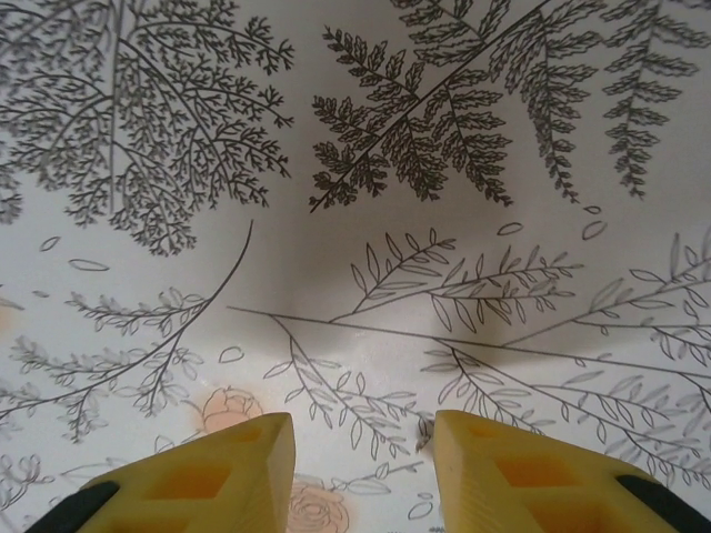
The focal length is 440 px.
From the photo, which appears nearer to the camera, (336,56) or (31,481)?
(336,56)

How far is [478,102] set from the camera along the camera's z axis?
0.081 meters

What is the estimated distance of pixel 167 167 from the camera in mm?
90

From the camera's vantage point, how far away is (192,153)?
0.089 metres

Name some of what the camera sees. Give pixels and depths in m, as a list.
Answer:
- patterned floor (367, 299): 0.099 m

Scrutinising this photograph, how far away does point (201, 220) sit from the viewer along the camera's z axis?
0.309 feet

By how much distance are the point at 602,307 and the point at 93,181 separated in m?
0.114

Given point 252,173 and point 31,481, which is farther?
point 31,481

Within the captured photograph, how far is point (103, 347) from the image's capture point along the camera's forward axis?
109 mm

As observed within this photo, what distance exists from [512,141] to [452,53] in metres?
0.020

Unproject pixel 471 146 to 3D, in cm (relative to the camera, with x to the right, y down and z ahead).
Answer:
(2.2, -2.3, 8.4)

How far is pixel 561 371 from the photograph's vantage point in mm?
102

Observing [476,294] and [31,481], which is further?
[31,481]

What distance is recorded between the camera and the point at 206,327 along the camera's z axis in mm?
105

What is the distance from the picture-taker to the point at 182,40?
0.265 feet

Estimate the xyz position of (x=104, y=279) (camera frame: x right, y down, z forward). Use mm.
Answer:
(-60, 3, 102)

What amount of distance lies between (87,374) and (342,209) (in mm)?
82

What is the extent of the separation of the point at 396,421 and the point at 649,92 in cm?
9.0
